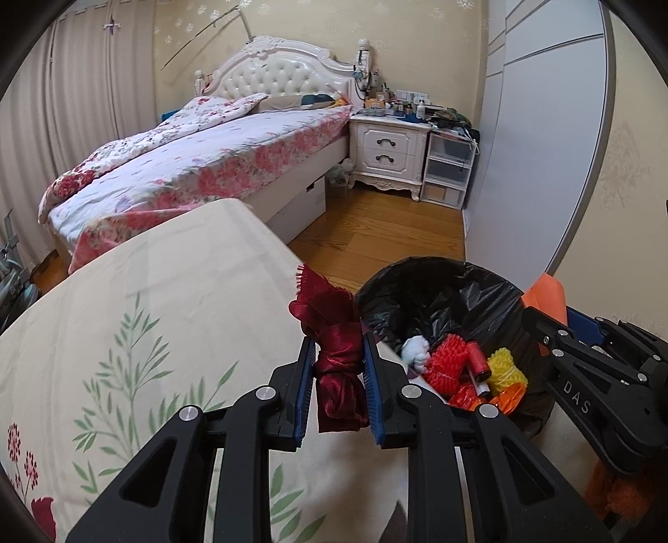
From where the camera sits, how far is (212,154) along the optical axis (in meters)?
0.680

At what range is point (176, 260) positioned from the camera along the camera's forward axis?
0.248 meters

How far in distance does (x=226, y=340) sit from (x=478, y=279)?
33.3 cm

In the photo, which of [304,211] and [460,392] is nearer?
[460,392]

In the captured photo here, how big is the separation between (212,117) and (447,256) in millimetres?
1693

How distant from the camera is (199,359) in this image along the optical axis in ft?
0.536

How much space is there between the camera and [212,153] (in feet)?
2.232

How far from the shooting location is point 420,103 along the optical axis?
1478 mm

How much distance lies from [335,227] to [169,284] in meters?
1.270

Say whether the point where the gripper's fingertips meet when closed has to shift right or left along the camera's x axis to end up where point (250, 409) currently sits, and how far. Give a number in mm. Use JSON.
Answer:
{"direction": "left", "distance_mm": 26}

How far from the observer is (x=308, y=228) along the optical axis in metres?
1.439

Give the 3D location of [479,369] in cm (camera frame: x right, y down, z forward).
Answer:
(17.0, 10.7, 26.0)

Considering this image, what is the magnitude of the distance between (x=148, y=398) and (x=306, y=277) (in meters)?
0.155

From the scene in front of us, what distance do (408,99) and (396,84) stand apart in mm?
162

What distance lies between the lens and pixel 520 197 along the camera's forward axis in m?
0.594

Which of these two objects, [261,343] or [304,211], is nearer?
[261,343]

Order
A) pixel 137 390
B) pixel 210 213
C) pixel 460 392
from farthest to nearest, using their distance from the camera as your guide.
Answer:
pixel 210 213, pixel 460 392, pixel 137 390

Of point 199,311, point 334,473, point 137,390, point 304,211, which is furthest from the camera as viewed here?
point 304,211

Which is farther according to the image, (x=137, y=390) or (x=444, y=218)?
(x=444, y=218)

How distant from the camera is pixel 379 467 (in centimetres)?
11.4

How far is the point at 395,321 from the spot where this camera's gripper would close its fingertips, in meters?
0.210

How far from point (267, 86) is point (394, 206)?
5.210 feet

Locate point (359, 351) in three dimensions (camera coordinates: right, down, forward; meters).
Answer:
(0.009, 0.030, 0.105)

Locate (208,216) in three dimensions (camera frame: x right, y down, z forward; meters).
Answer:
(-0.178, -0.089, 0.314)

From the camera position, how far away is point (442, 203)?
5.521 ft

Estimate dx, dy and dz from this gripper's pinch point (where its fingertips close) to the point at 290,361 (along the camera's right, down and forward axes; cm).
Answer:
(-3.2, 2.0, 3.5)

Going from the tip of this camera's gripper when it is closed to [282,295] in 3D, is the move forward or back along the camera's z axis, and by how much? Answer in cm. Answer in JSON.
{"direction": "forward", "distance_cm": 7.8}
